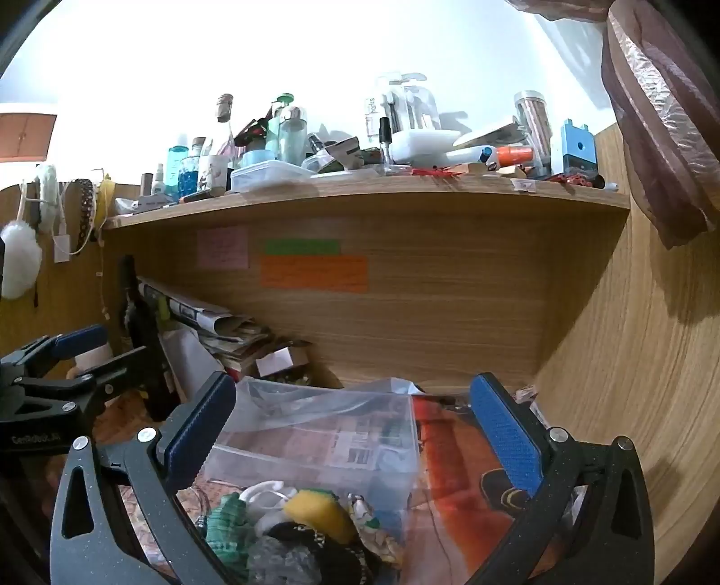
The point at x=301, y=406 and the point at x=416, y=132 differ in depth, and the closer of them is the point at x=416, y=132.
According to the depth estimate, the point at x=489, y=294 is 42 cm from the camera.
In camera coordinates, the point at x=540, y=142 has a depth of 27 cm.
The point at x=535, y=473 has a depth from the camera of 5 cm.
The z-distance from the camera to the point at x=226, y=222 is 46 cm.
